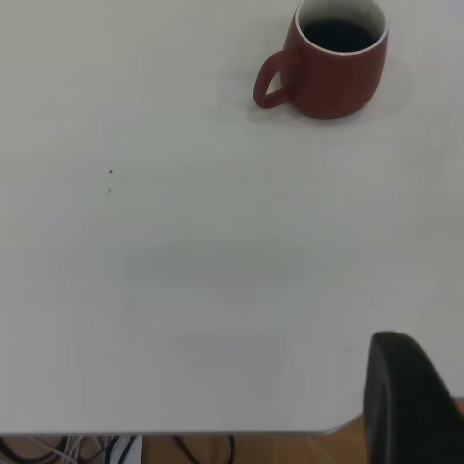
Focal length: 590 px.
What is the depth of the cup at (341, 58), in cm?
52.0
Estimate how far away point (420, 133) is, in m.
0.564
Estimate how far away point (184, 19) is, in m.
0.637
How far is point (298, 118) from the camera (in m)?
0.576
